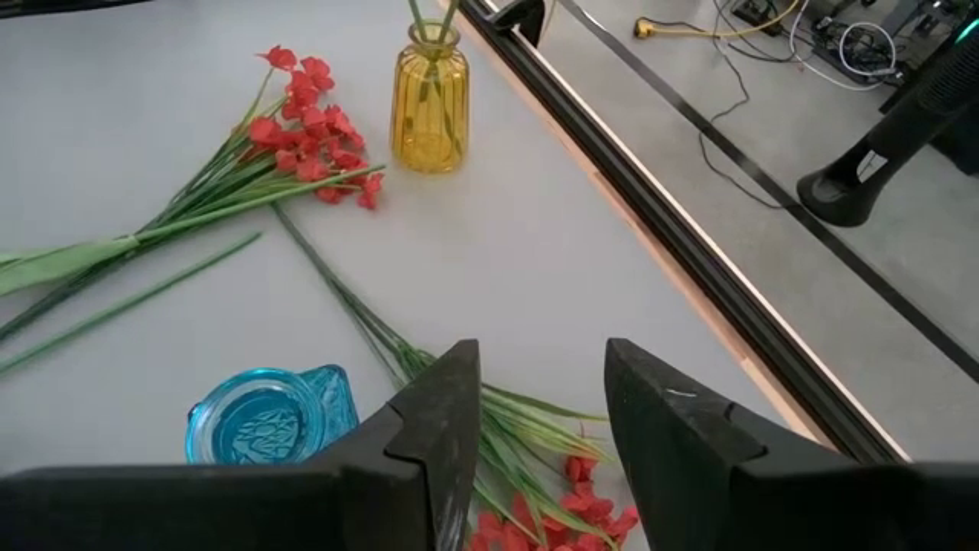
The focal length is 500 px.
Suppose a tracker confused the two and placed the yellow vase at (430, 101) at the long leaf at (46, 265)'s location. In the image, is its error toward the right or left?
left
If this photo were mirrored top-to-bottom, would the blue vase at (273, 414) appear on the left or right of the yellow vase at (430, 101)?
left
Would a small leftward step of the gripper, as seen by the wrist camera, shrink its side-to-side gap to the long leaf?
yes
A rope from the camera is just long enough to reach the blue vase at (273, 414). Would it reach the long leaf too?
no
